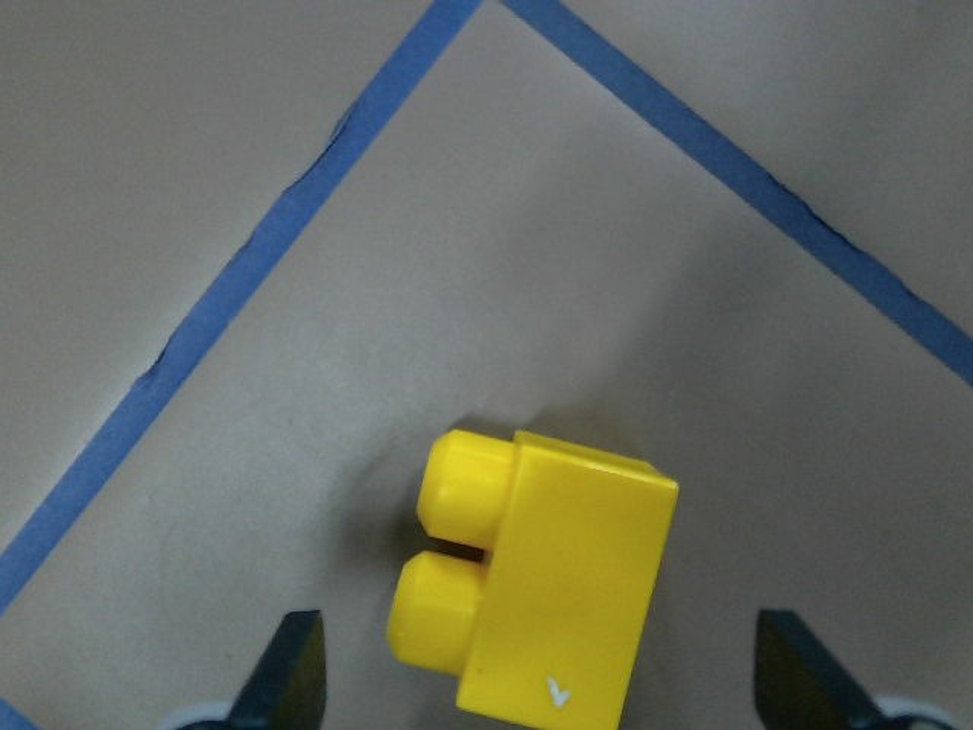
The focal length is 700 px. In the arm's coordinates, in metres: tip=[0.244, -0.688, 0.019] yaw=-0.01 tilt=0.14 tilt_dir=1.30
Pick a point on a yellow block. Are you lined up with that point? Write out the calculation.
Yellow block: pixel (535, 624)
Where the gripper would land: (545, 620)
Offset right in the image ≈ -0.002 m
Offset up in the image ≈ -0.001 m
Image right, in the arm's axes = (cos(yaw), sin(yaw)) = (cos(-0.01), sin(-0.01)) = (1.000, -0.010)
Image up, in the arm's axes = (-sin(yaw), cos(yaw)) = (0.010, 1.000)
Move = offset right * image right + offset up * image up = -0.002 * (1.000, -0.010) + (-0.001) * (0.010, 1.000) = (-0.002, -0.001) m
Goal = tip + move = (0.244, -0.688) + (-0.002, -0.001) = (0.242, -0.689) m
Length of the move = sqrt((-0.002)^2 + (-0.001)^2) = 0.002 m
Lined up (within 0.02 m)? 0.002 < 0.02, so yes
